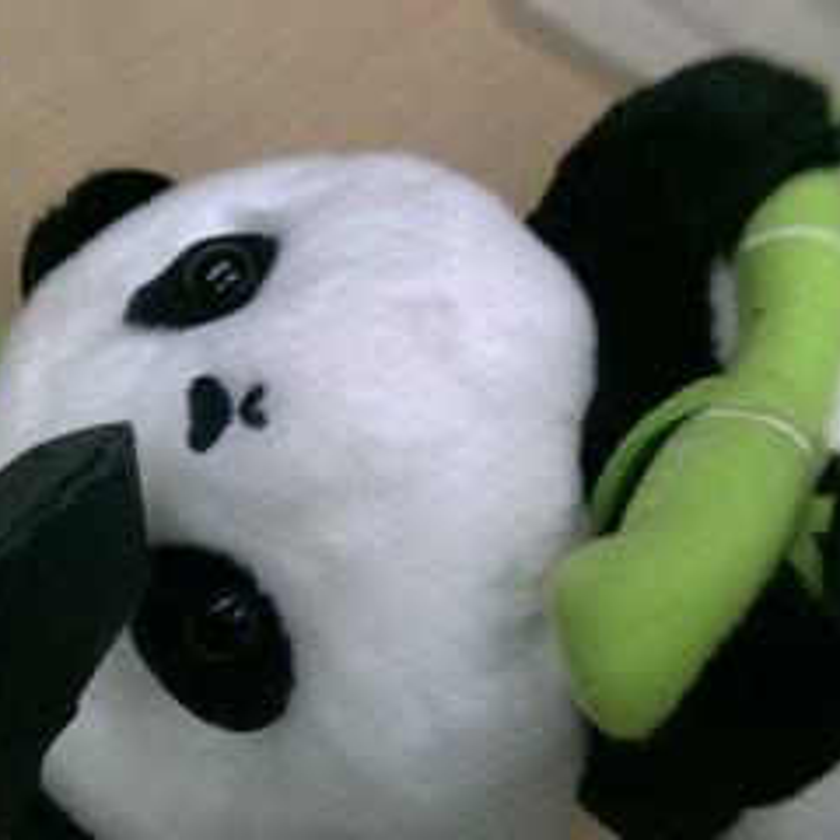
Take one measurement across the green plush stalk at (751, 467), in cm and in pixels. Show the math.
True size ≈ 2.2 cm
Edges: (651, 409), (817, 506)
Size in the image = √((817 − 651)² + (506 − 409)²) = 192 px
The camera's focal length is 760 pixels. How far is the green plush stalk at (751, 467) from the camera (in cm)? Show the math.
Distance from the camera = focal length × true size / size in the image = 760 × 2.2 / 192 = 8.7 cm
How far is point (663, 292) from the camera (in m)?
0.124
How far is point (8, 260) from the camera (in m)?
0.228
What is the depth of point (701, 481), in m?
0.086
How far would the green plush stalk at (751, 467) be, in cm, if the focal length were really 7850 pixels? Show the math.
Distance from the camera = focal length × true size / size in the image = 7850 × 2.2 / 192 = 89.9 cm
